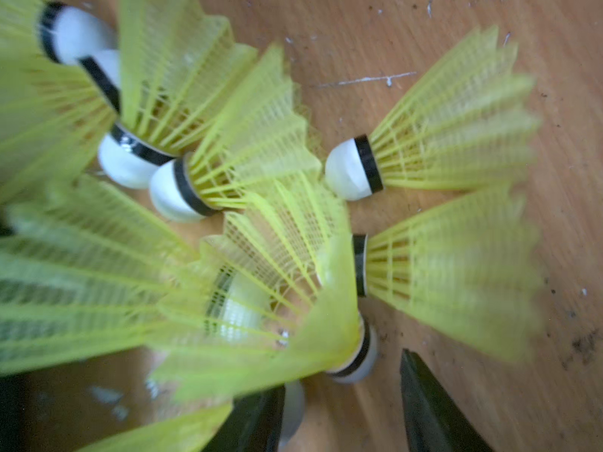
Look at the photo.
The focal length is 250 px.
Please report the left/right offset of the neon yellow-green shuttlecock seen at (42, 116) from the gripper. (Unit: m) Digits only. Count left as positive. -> 0.130
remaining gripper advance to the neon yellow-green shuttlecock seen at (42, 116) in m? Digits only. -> 0.056
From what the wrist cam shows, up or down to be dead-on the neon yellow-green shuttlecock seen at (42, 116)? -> up
